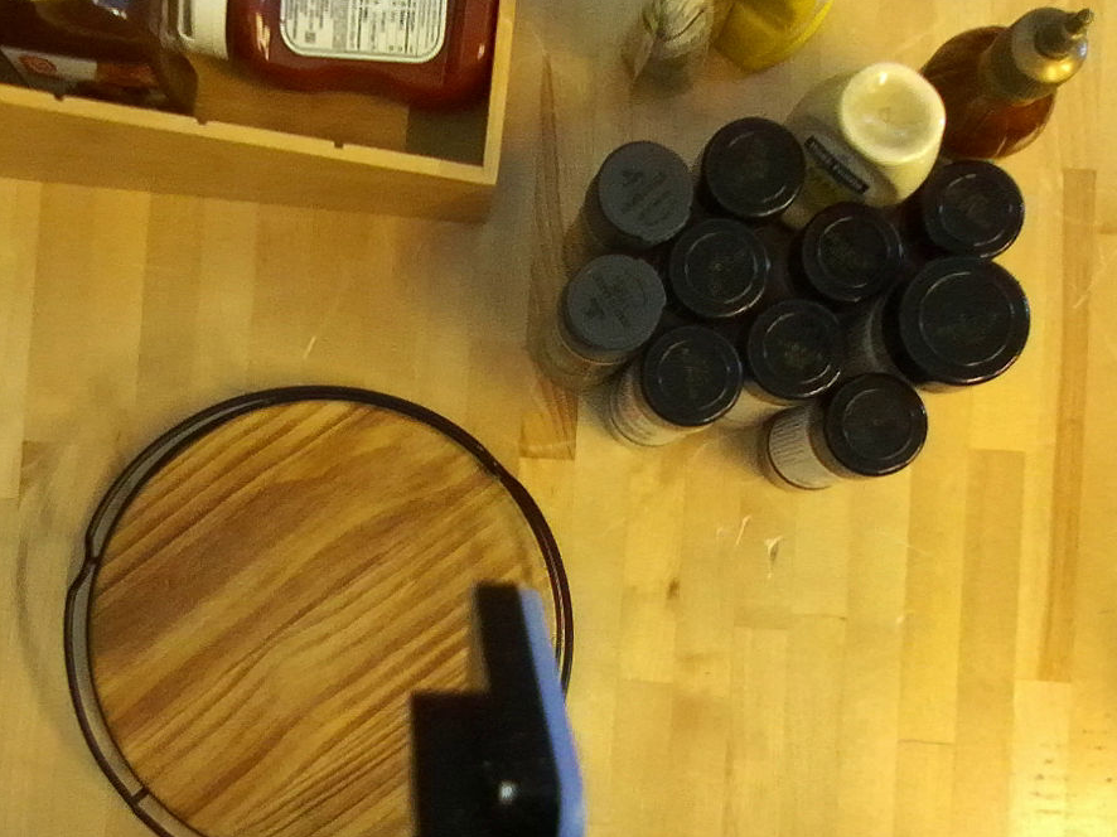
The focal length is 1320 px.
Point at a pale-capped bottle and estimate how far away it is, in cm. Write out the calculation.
Position in the image: (875, 129)
Opposite edges: (844, 73), (872, 206)
Span in pixels = sqrt((872 - 844)^2 + (206 - 73)^2) = 136 px
Real span: about 5.7 cm
Depth = focal length * real span / span in pixels = 1320 * 5.7 / 136 = 55.3 cm
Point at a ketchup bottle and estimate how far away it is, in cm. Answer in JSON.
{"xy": [385, 14], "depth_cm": 61.7}
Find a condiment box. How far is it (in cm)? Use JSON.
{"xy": [222, 153], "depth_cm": 60.7}
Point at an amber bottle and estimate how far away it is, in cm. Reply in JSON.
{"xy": [995, 92], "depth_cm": 54.2}
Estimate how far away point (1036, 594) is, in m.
0.67
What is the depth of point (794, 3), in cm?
61.0
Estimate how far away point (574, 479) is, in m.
0.67
